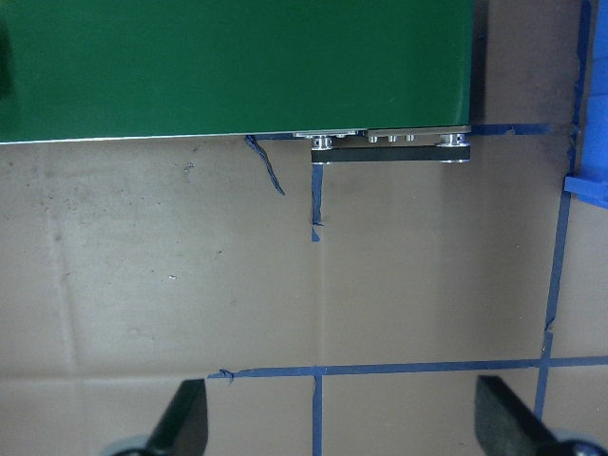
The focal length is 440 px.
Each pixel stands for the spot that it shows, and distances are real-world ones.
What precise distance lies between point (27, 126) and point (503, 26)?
400 millimetres

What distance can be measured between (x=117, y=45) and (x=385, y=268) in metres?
0.300

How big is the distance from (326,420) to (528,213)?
29.7 centimetres

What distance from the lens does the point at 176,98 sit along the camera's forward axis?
13.01 inches

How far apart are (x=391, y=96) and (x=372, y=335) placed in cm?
24.1

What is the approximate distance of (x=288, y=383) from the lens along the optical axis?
1.517 ft

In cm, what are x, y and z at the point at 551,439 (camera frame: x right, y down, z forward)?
(6.2, 5.4, 11.1)

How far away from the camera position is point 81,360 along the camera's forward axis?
450mm

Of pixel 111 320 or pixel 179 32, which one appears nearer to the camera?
pixel 179 32

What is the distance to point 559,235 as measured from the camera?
0.434 metres

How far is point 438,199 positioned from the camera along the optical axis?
422 millimetres

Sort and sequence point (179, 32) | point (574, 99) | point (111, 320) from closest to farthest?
point (179, 32) → point (574, 99) → point (111, 320)

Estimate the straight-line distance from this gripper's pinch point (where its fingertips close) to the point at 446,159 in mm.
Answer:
236

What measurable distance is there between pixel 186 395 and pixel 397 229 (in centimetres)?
32.4

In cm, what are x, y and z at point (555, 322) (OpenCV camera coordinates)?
(25.8, 9.8, 45.6)

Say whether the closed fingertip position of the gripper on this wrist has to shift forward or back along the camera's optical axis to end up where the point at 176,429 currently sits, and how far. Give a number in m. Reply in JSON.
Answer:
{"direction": "back", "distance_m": 0.046}

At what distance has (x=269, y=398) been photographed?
0.466 m

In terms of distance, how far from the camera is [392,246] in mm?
432

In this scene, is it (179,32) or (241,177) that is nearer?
(179,32)

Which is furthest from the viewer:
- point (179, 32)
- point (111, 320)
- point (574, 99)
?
point (111, 320)

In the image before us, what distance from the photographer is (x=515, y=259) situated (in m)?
0.439

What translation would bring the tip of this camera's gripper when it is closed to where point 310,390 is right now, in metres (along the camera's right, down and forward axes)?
(-0.007, 0.114, 0.305)

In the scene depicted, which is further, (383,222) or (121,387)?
(121,387)

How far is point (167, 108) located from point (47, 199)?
170 millimetres

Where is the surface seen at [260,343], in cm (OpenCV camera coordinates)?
(-4.6, 11.8, 45.1)

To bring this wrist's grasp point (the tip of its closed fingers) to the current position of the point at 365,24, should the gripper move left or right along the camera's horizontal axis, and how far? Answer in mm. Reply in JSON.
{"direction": "right", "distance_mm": 31}

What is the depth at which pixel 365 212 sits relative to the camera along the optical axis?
423 millimetres
